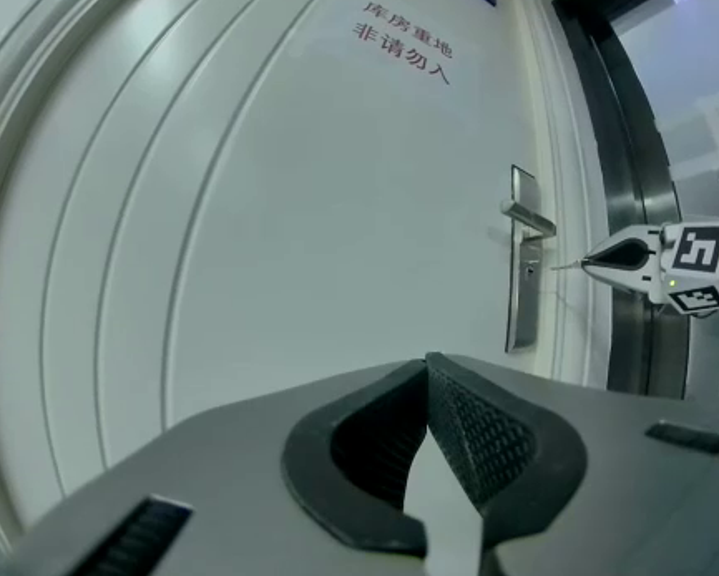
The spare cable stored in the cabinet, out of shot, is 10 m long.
> what is distance of the lock plate at 522,283 to the camera
Report lengths in metres. Digits only.
0.354
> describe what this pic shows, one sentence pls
A wrist-style camera view past dark gripper jaws shows a white door with red Chinese lettering and a metal lever handle, with a second white gripper carrying black-and-white markers reaching in from the right.
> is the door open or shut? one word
Shut
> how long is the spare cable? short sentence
The spare cable is 10 m long.
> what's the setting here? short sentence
It's indoors, right in front of a storeroom entrance.
